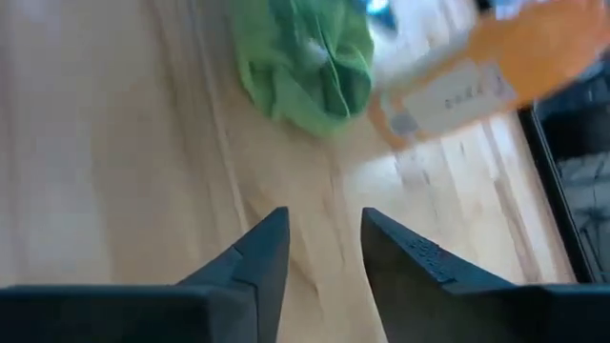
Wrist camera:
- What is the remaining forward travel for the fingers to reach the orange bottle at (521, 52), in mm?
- 143 millimeters forward.
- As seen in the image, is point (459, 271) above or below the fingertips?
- Point (459, 271) appears below the fingertips in the image.
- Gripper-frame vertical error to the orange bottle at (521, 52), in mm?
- You'd move 58 millimeters up.
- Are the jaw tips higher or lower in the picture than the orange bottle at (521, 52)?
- The jaw tips are lower in the picture.
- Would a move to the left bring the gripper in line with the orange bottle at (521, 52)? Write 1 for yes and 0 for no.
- 0
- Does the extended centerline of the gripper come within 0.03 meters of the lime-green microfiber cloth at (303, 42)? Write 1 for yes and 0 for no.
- 0
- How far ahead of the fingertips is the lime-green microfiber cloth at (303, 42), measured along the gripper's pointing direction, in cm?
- Around 17.5 centimeters forward.
